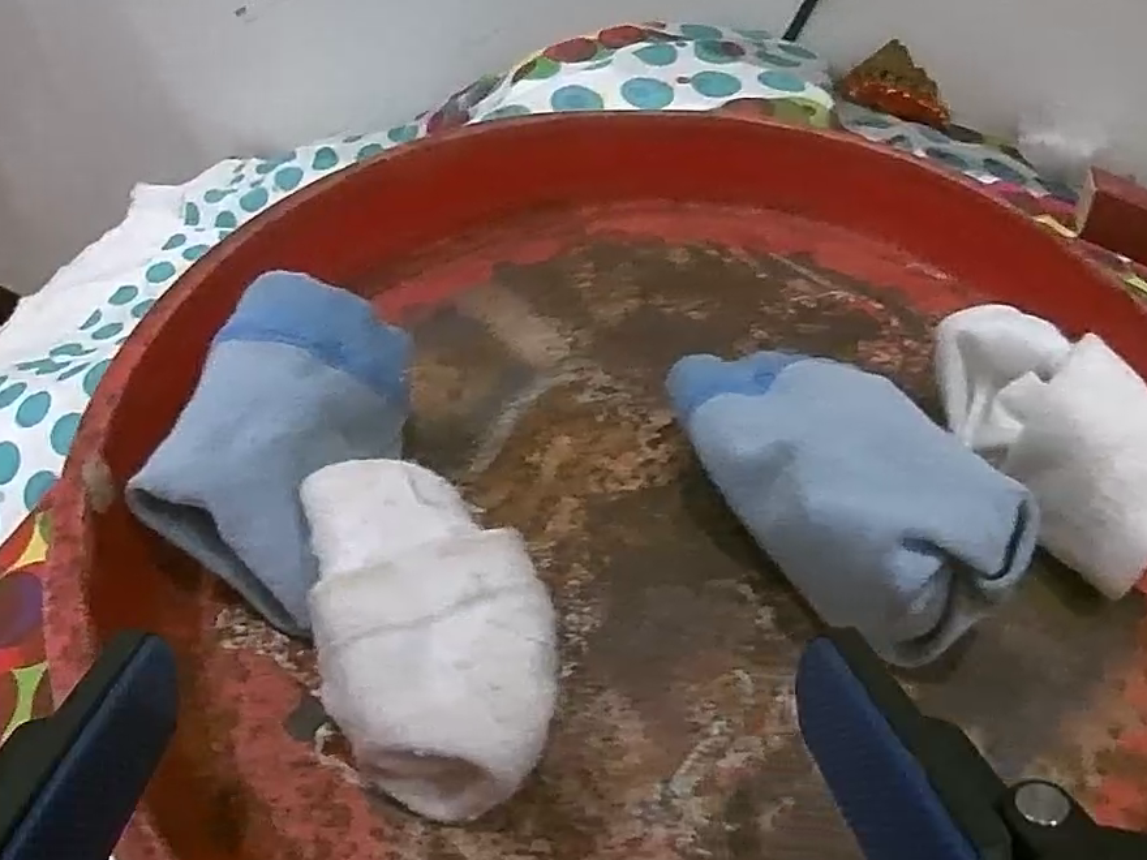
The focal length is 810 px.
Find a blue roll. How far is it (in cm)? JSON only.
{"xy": [273, 450], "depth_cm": 16.6}
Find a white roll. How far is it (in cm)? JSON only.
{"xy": [1075, 442], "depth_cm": 15.3}
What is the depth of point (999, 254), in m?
0.250
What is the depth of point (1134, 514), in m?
0.143
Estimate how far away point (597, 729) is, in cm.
15.8
